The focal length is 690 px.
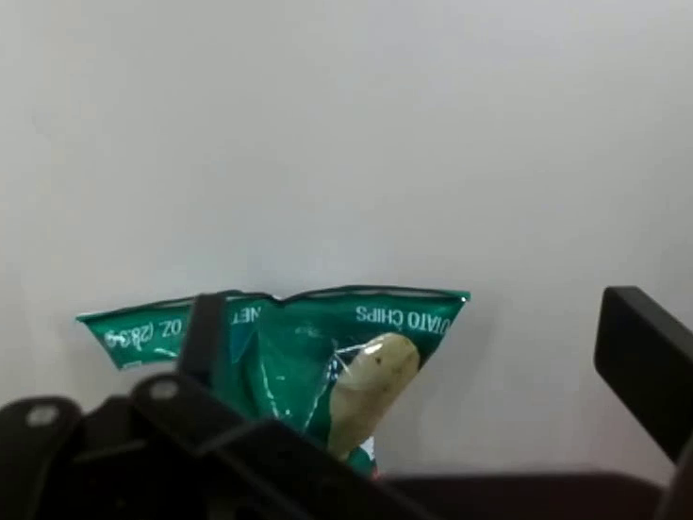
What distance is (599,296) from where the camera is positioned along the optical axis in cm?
27.3

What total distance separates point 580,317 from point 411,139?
9.9 cm

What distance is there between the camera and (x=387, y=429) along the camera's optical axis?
0.282 meters

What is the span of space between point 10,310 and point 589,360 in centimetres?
22.2

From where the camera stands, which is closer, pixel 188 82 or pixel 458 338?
pixel 188 82

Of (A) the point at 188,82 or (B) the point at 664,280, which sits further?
(B) the point at 664,280

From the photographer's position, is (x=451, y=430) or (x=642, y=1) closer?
(x=642, y=1)

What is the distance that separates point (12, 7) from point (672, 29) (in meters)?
0.215

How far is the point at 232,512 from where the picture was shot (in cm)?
9.4

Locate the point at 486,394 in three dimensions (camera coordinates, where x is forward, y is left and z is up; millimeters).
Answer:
(282, -55, -54)

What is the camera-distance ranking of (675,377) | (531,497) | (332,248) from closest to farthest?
(531,497), (675,377), (332,248)

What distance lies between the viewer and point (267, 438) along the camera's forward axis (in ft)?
0.312

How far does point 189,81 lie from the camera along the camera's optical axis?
22.3 centimetres

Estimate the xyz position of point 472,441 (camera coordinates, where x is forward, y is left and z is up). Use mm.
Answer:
(289, -51, -74)

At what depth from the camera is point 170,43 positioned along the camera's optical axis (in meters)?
0.218

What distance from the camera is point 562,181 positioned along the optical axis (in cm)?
25.4

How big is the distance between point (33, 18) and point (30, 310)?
102mm

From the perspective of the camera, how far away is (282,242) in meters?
0.247

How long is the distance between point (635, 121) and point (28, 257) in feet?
0.714

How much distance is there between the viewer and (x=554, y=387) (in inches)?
11.22

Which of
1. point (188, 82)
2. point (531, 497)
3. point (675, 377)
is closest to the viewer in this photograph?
point (531, 497)

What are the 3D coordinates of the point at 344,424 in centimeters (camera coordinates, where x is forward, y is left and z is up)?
(20.8, 0.1, -4.9)

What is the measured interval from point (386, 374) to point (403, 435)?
81 millimetres
